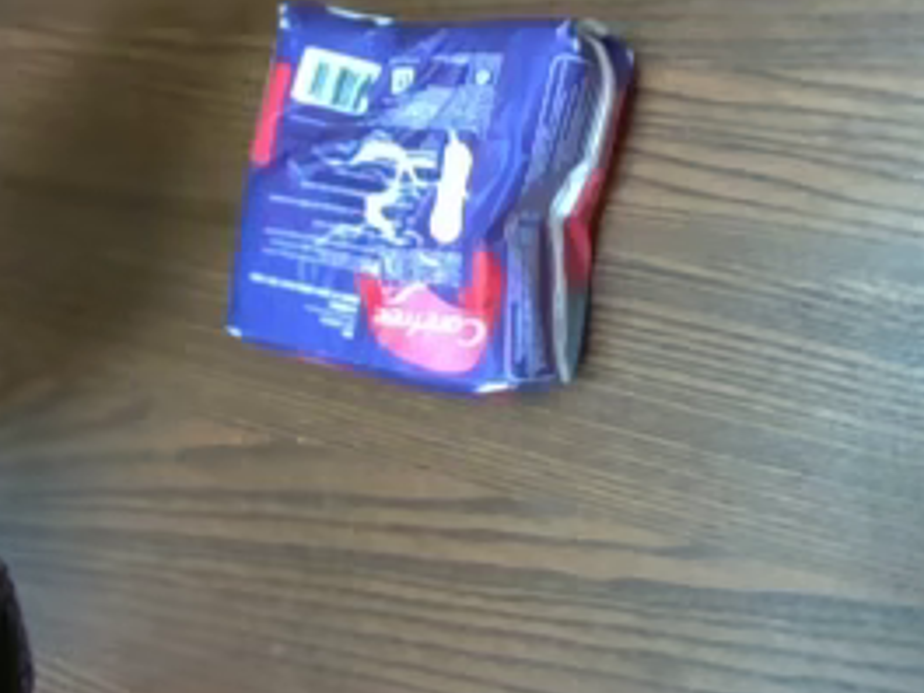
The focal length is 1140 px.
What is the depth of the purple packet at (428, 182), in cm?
38.1
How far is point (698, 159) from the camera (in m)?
0.40
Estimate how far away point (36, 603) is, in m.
0.51
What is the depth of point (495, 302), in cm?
36.7
